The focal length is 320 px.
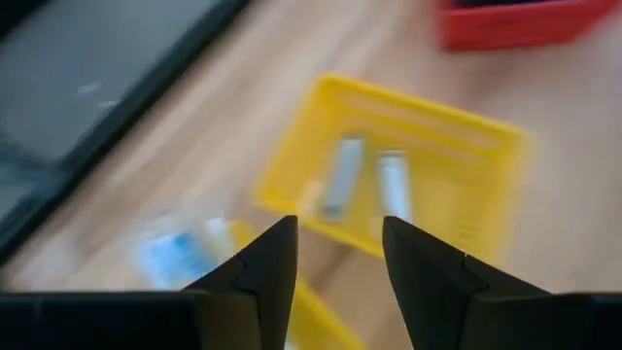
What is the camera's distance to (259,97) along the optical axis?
1.022 feet

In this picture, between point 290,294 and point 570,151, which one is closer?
point 290,294

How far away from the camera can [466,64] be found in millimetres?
290

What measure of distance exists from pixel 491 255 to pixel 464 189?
2.09 inches

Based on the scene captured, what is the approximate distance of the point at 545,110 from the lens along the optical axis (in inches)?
10.39

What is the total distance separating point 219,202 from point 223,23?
0.200 meters

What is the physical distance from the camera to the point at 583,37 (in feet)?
0.924

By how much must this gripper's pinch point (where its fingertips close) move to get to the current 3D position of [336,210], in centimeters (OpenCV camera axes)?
(0.8, 0.7, 14.4)

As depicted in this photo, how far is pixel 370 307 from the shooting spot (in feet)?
0.761

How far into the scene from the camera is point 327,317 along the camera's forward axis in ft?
0.660

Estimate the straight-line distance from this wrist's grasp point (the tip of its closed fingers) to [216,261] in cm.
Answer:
11.3

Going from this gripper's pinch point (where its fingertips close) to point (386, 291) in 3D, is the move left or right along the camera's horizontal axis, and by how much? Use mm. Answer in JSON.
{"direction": "right", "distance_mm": 44}

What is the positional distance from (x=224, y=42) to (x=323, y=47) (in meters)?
0.111

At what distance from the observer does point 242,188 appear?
0.281 metres

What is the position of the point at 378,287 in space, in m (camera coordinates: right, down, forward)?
(0.049, 0.082, 0.236)

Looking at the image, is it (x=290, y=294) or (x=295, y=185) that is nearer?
(x=290, y=294)

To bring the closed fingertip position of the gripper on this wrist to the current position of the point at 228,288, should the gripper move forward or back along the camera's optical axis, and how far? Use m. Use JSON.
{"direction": "back", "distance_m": 0.049}

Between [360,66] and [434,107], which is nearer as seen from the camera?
[434,107]

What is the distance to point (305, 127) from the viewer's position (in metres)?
0.240

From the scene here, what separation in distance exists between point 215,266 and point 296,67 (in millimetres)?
213

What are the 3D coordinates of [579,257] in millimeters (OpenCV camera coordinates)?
(191, 57, 223)

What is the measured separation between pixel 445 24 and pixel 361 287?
22.4 centimetres

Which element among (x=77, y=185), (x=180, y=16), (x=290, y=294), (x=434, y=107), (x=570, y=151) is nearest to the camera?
(x=290, y=294)

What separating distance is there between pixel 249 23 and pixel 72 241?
11.09 inches

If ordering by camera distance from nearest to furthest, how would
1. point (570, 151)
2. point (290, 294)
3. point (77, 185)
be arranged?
1. point (290, 294)
2. point (570, 151)
3. point (77, 185)

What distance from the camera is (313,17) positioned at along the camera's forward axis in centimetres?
33.7

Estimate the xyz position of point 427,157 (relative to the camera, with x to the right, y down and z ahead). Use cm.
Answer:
(9.5, -1.8, 26.2)
